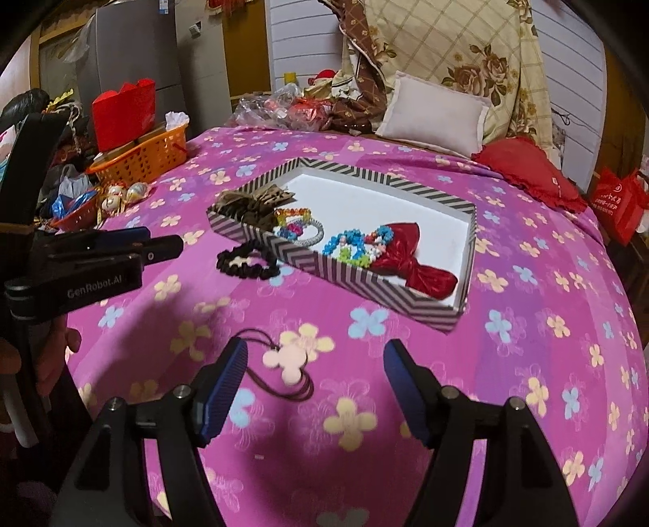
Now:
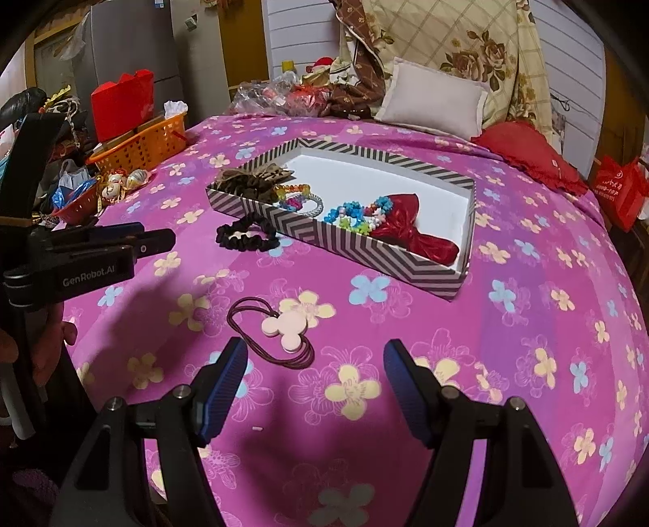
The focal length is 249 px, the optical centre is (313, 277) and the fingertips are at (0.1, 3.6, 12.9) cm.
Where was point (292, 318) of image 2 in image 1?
[292, 351]
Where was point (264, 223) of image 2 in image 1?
[265, 252]
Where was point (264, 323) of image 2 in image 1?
[265, 356]
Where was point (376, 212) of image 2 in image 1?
[377, 241]
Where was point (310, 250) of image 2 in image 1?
[310, 280]
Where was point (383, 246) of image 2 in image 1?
[383, 281]
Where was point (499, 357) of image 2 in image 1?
[492, 388]
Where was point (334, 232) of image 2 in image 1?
[335, 265]
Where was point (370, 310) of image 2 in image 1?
[369, 344]
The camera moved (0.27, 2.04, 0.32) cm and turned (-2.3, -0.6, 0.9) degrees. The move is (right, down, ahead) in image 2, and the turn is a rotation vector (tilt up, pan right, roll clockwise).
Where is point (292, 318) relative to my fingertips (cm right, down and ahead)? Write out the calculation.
Same point in image 1: (292, 351)
Lens distortion: too large to triangulate
Depth by eye: about 19.4 cm
Right of the camera = (x - centre x) * depth / focal length = (292 - 313) * 19.4 / 249 = -1.6 cm
Down from the camera = (y - centre y) * depth / focal length = (318 - 277) * 19.4 / 249 = 3.2 cm
Offset = (right, down, depth) - fingertips = (-1.6, 3.2, 19.4) - (0.1, 3.6, 12.9) = (-1.7, -0.4, 6.5) cm
Between the fingers? no
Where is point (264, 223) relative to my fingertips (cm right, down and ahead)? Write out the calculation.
Same point in image 1: (265, 252)
Lens distortion: small
With the camera's turn undone = (265, 252) rotated by (2.3, 0.6, -0.9) degrees = (267, 243)
Disparity in y = 243 - 223 = 20 px
Pixels from centre = 243 - 277 = -34 px
Depth = (focal length * move down - pixels from centre * move ahead) / disparity = (249 * 2.04 - (-34) * 0.32) / 20 = (507.96 - (-10.88)) / 20 = 518.84 / 20 = 25.9 cm
Right of the camera = (x - centre x) * depth / focal length = (264 - 313) * 25.9 / 249 = -5.1 cm
Down from the camera = (y - centre y) * depth / focal length = (223 - 277) * 25.9 / 249 = -5.6 cm
Offset = (right, down, depth) - fingertips = (-5.1, -5.6, 25.9) - (0.1, 3.6, 12.9) = (-5.2, -9.2, 13.0) cm
Between the fingers? no
